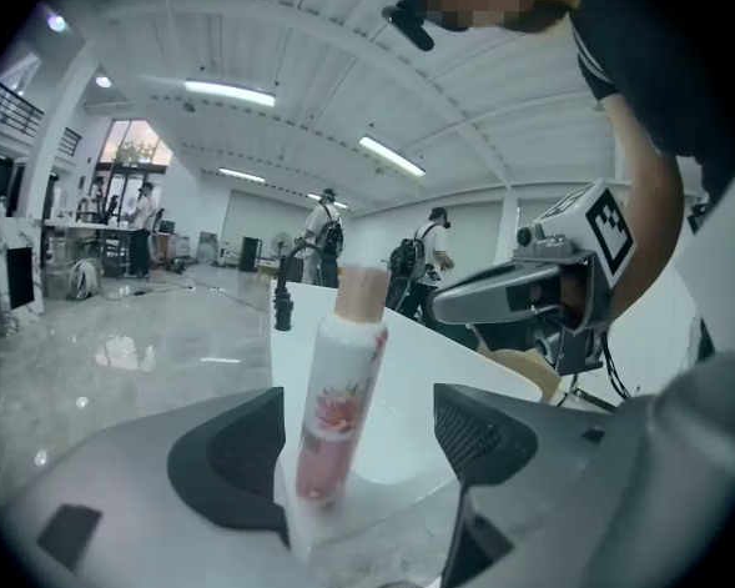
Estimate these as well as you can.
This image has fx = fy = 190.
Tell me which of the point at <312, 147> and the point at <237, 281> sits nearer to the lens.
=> That would be the point at <312, 147>.
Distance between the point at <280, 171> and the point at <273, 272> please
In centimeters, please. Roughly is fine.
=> Roughly 283 centimetres in a straight line.
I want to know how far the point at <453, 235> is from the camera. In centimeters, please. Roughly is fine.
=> Looks like 378 centimetres.
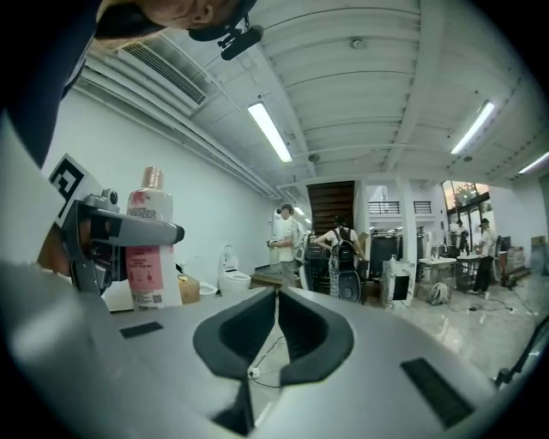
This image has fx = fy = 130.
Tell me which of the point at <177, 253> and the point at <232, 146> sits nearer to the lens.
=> That would be the point at <177, 253>.
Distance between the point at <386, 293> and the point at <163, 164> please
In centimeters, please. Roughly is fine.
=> Roughly 437 centimetres in a straight line.
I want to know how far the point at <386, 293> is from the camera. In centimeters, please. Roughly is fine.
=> Looks like 178 centimetres.
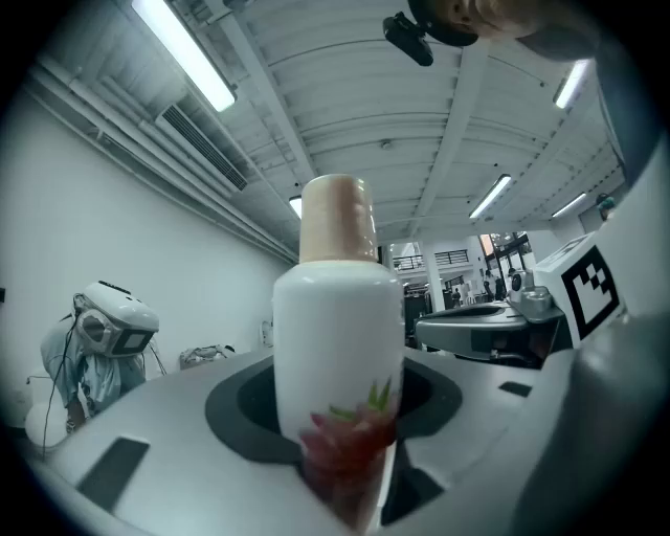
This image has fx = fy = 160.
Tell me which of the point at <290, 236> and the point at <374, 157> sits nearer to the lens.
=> That would be the point at <374, 157>.
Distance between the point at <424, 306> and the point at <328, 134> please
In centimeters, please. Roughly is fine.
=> Roughly 398 centimetres in a straight line.
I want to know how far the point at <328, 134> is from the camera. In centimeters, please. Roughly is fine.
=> Looks like 146 centimetres.
